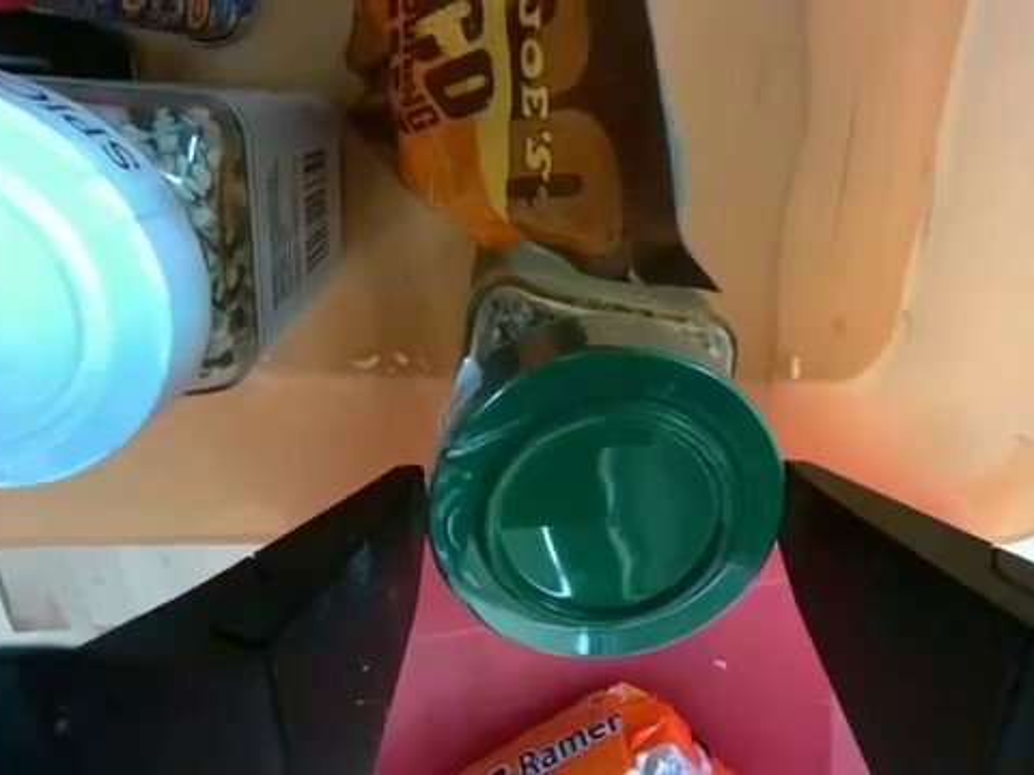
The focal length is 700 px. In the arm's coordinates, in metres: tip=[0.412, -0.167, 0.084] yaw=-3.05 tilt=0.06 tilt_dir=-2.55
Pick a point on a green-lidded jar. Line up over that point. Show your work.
Green-lidded jar: at (608, 500)
Going straight down, the gripper lands at: (617, 500)
Error right in the image ≈ -0.004 m
Error up in the image ≈ 0.011 m
Image right, in the arm's axes = (cos(yaw), sin(yaw)) = (cos(-3.05), sin(-3.05)) = (-0.996, -0.091)
Image up, in the arm's axes = (-sin(yaw), cos(yaw)) = (0.091, -0.996)
Move = error right × image right + error up × image up = -0.004 × (-0.996, -0.091) + 0.011 × (0.091, -0.996) = (0.005, -0.011) m
Target = tip + move = (0.412, -0.167) + (0.005, -0.011) = (0.417, -0.178) m
Distance to move = √(0.005² + (-0.011)²) = 0.012 m
Lined up to begin with (within 0.02 m)? 0.012 < 0.02, so yes
